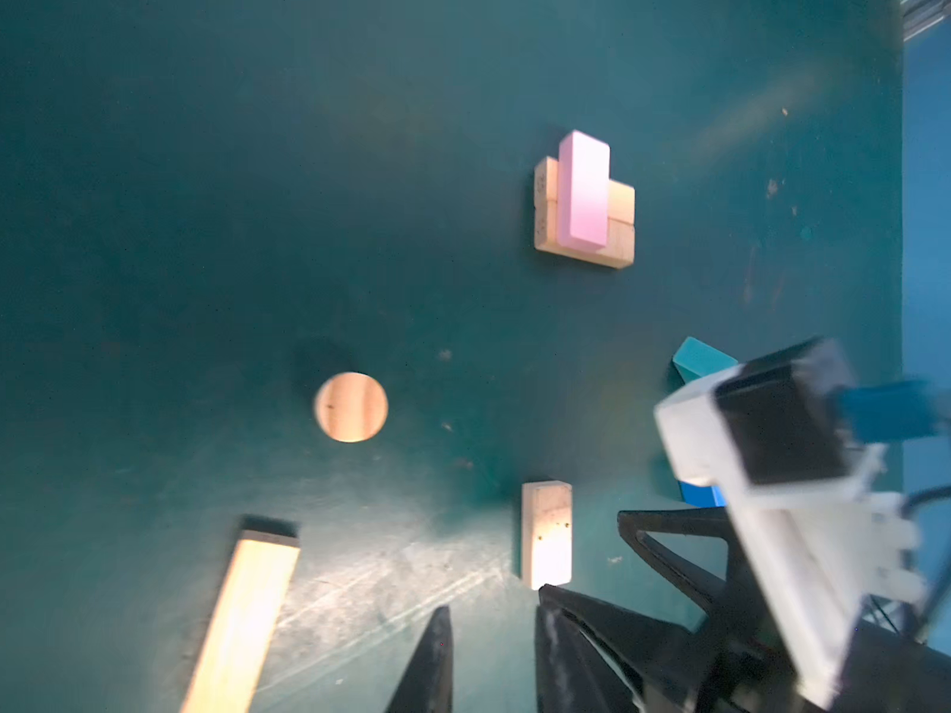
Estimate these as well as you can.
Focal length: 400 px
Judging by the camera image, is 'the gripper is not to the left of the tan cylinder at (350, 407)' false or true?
true
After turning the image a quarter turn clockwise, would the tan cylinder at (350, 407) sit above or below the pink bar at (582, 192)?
above
